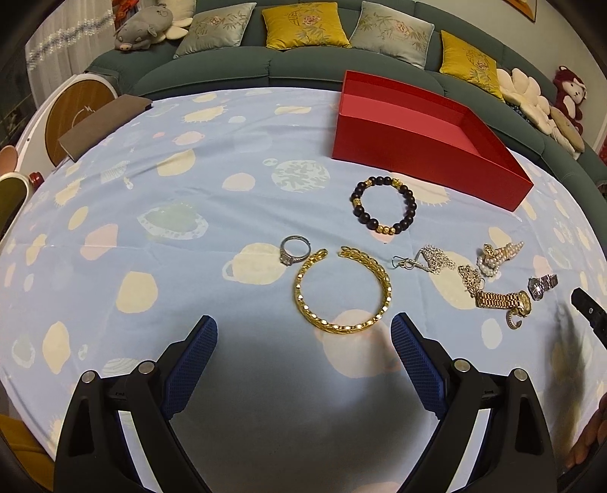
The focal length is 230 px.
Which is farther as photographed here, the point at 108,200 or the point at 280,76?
the point at 280,76

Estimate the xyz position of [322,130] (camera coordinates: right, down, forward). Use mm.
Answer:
(21, -148, 251)

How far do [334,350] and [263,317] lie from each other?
0.144ft

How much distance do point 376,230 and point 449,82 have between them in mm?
1106

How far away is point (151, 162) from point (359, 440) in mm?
312

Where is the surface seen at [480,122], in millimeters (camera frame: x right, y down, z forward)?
(290, -219, 260)

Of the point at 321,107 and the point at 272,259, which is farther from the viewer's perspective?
the point at 321,107

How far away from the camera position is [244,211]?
174mm

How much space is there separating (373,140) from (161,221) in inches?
7.71

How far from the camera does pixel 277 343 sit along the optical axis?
0.122m

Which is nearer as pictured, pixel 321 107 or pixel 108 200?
pixel 108 200

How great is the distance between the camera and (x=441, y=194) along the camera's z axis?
200 mm

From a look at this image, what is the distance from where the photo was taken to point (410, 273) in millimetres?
150

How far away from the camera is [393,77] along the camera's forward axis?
663 mm

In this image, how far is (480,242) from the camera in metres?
0.171

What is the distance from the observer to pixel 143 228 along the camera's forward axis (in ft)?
0.525

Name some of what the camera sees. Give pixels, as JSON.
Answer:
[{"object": "gold open bangle", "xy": [341, 290]}]

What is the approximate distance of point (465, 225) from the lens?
181 millimetres
